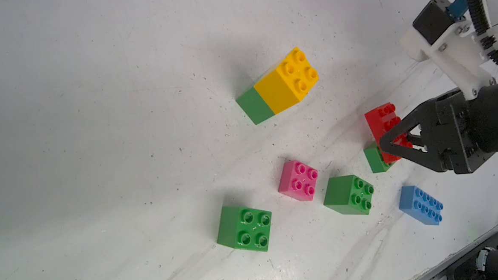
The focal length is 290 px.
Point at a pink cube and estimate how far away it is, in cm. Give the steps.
Pixel: (297, 184)
Endpoints: (281, 176), (315, 184)
Size in pixels = sqrt((315 - 281)^2 + (184 - 176)^2) = 35 px
Physical size: about 3.6 cm
Depth = focal length * physical size / size in pixels = 290 * 3.6 / 35 = 29.8 cm
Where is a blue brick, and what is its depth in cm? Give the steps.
Pixel: (417, 202)
Endpoints: (401, 194), (442, 218)
Size in pixels = sqrt((442 - 401)^2 + (218 - 194)^2) = 48 px
Physical size: about 6.5 cm
Depth = focal length * physical size / size in pixels = 290 * 6.5 / 48 = 39.3 cm
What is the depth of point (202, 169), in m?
0.261
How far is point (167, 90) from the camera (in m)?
0.254
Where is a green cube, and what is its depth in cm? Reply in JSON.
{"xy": [243, 222], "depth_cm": 23.0}
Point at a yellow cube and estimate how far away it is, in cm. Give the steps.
Pixel: (289, 81)
Endpoints: (266, 103), (309, 63)
Size in pixels = sqrt((309 - 266)^2 + (103 - 63)^2) = 59 px
Physical size: about 4.8 cm
Depth = focal length * physical size / size in pixels = 290 * 4.8 / 59 = 23.6 cm
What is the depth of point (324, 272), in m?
0.315
